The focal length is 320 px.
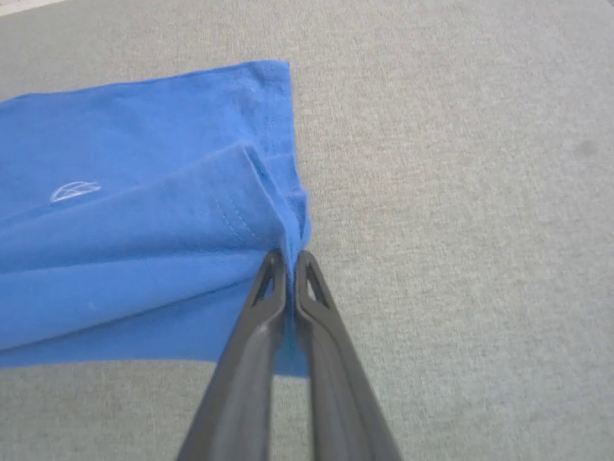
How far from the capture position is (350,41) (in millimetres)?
246

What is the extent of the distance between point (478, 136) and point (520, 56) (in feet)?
0.297

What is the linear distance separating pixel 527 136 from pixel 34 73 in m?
0.382

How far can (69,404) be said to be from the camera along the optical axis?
0.513ft

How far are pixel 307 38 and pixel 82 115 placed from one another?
179 mm

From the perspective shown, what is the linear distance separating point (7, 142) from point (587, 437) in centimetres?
38.9

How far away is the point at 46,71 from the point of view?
0.242 m

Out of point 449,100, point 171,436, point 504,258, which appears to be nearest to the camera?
point 171,436

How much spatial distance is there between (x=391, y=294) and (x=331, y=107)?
129 mm

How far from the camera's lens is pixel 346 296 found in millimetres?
173

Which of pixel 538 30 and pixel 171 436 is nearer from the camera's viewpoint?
pixel 171 436

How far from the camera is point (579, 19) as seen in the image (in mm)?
267

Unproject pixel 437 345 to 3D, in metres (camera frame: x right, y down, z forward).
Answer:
(0.067, 0.059, 0.169)

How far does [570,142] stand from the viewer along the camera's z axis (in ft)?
0.705

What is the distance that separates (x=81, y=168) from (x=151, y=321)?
0.115 meters

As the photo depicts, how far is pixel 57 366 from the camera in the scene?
6.35 inches

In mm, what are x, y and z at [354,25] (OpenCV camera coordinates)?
(38, -164, 255)

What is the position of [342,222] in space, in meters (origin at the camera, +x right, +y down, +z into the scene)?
(0.021, -0.005, 0.187)

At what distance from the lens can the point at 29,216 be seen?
17.6 centimetres

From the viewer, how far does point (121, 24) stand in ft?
0.875

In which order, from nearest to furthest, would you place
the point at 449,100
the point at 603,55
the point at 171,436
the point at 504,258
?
the point at 171,436 → the point at 504,258 → the point at 449,100 → the point at 603,55

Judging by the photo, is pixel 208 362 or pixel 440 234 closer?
pixel 208 362

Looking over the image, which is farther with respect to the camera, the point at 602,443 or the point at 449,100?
the point at 449,100
